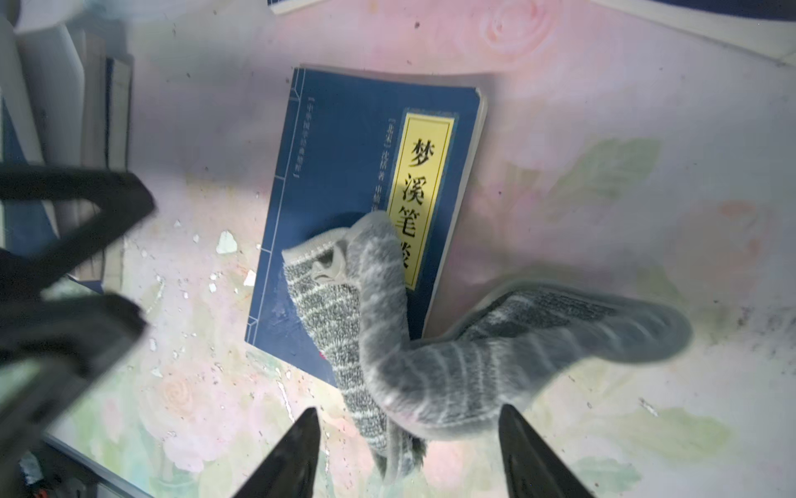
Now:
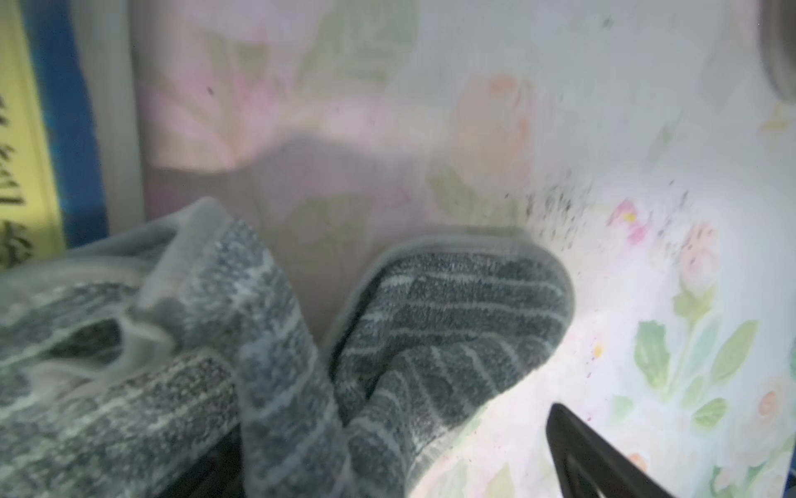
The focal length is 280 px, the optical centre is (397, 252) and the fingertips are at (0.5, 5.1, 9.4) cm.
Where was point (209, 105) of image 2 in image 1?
[496, 200]
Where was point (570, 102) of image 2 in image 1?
out of view
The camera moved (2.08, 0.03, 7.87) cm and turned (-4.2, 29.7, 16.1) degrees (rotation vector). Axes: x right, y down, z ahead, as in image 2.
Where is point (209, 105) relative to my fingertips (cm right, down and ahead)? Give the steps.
Same point in image 1: (496, 200)
Lens distortion: small
Without the rotation = (496, 200) rotated by (4.2, -29.7, -16.1) degrees = (328, 175)
Parallax in x = 328 - 209 = 119 px
Pixels from centre = 328 - 397 = -69 px
Depth = (focal length * move right - pixels from centre * move ahead) / parallax = (280 * 2.08 - (-69) * 7.87) / 119 = (582.4 - (-543.03)) / 119 = 1125.43 / 119 = 9.5 cm
Right of the camera ≈ -6.4 cm
Down from the camera ≈ -4.6 cm
Offset = (right, down, depth) - fingertips = (-6.4, -4.6, 9.5) - (0.5, 5.1, 9.4) = (-6.9, -9.7, 0.1) cm
Between the fingers? no
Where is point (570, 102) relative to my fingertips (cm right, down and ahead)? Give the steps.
Same point in image 1: out of view, so can't triangulate
Estimated depth ≈ 13.1 cm
Right of the camera ≈ 8.2 cm
Down from the camera ≈ -6.6 cm
Offset = (right, down, depth) - fingertips = (8.2, -6.6, 13.1) - (0.5, 5.1, 9.4) = (7.7, -11.7, 3.7) cm
Between the fingers? no
